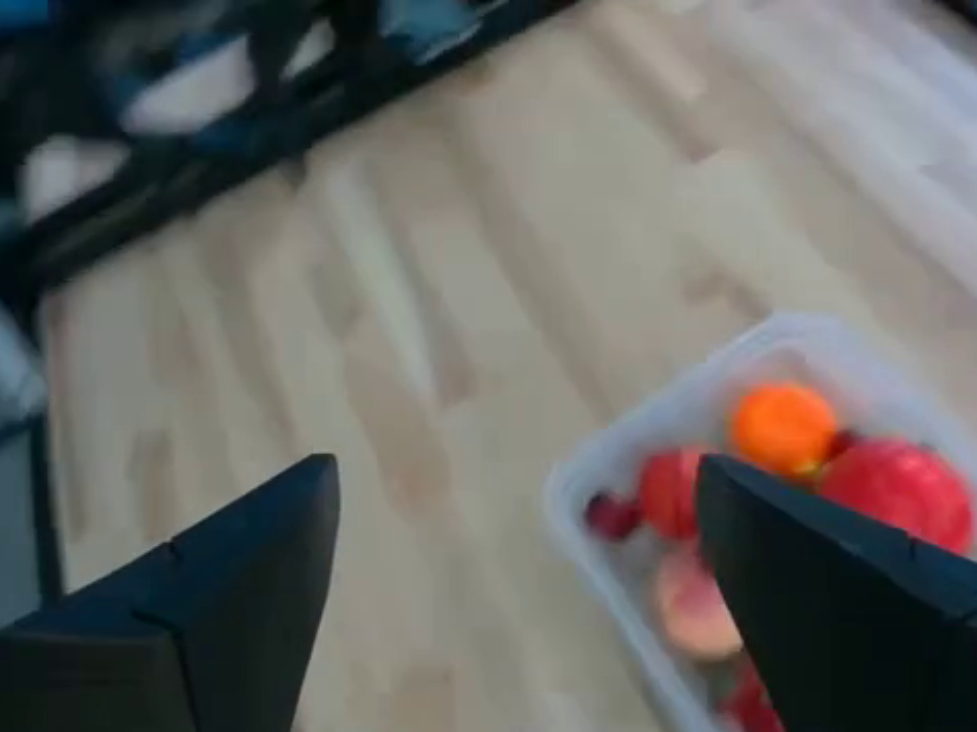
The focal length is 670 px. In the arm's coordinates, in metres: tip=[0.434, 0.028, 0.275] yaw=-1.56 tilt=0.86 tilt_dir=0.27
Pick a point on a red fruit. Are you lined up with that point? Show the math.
Red fruit: pixel (885, 477)
Going straight down, the gripper lands at: (651, 635)
Offset right in the image: about 0.105 m
Offset up in the image: about 0.051 m
Image right, in the arm's axes = (cos(yaw), sin(yaw)) = (cos(-1.56), sin(-1.56)) = (0.011, -1.000)
Image up, in the arm's axes = (-sin(yaw), cos(yaw)) = (1.000, 0.011)
Move = offset right * image right + offset up * image up = 0.105 * (0.011, -1.000) + 0.051 * (1.000, 0.011) = (0.052, -0.104) m
New position = tip + move = (0.434, 0.028) + (0.052, -0.104) = (0.486, -0.076) m
Distance to move = sqrt(0.052^2 + (-0.104)^2) = 0.116 m
Lined up (within 0.02 m)? 0.116 >= 0.02, so no
